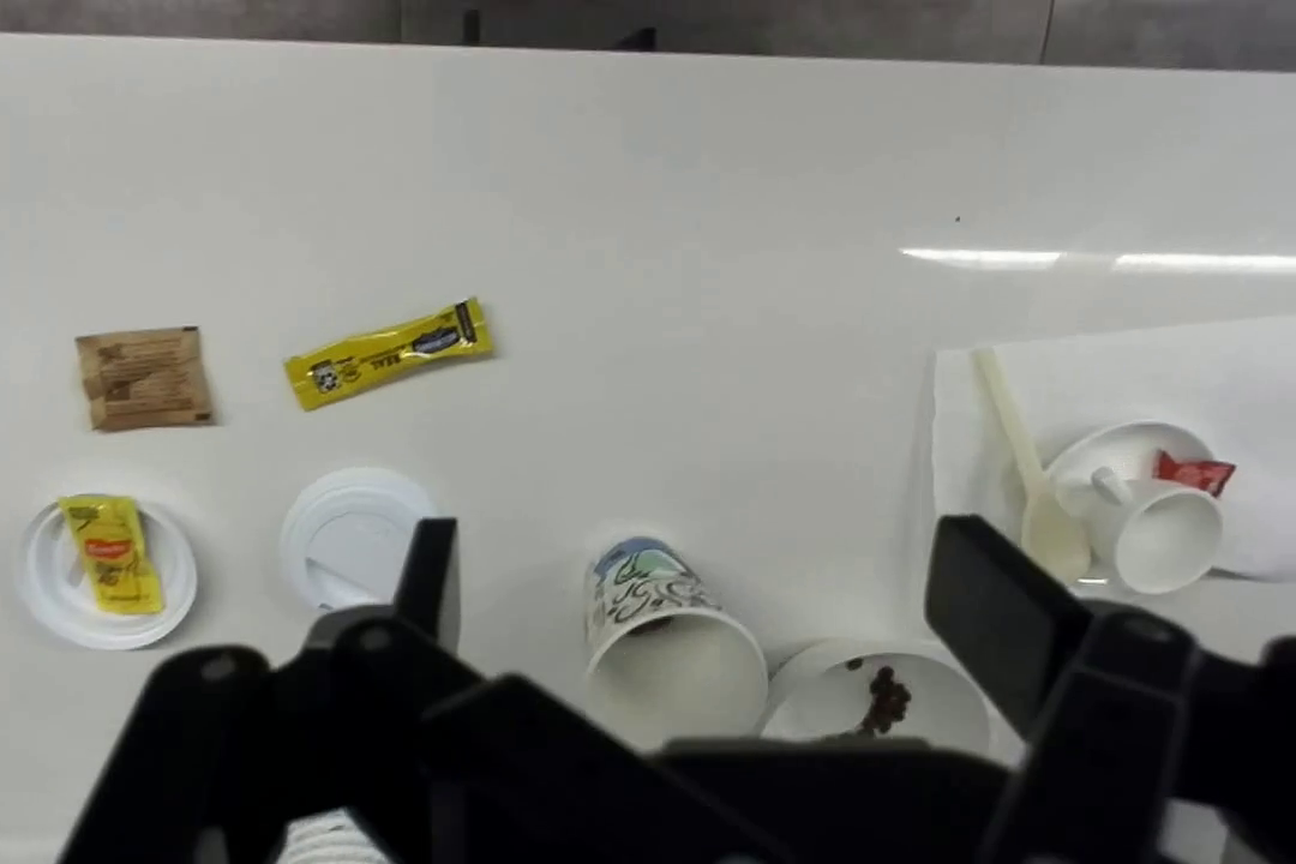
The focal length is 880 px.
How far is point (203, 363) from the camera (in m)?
0.465
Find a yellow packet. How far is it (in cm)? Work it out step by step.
Pixel: (370, 358)
Edges: (293, 386), (485, 324)
Size in the image = sqrt((485 - 293)^2 + (386 - 324)^2) = 202 px
Actual size: about 10.8 cm
Distance from the camera = focal length * actual size / size in the image = 880 * 10.8 / 202 = 47.0 cm
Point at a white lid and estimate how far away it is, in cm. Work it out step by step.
Pixel: (360, 508)
Edges: (314, 605), (385, 469)
Size in the image = sqrt((385 - 314)^2 + (605 - 469)^2) = 153 px
Actual size: about 8.5 cm
Distance from the camera = focal length * actual size / size in the image = 880 * 8.5 / 153 = 48.9 cm
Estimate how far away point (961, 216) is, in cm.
47.2
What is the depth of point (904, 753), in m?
0.100
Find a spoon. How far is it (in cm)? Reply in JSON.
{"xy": [1053, 541], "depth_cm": 51.1}
